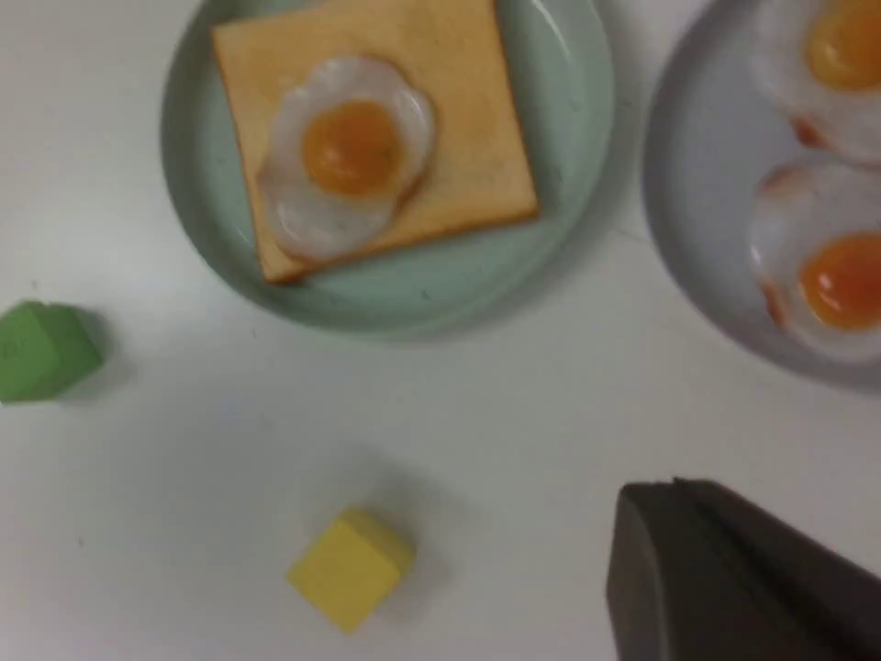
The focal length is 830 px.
Query: If the grey plate at (720, 140) were nudged away from the picture's centre line, which way would it travel, right or left?
Result: right
Query: Poking the grey plate at (720, 140) so it moves away from the image's vertical centre line: left or right side?
Result: left
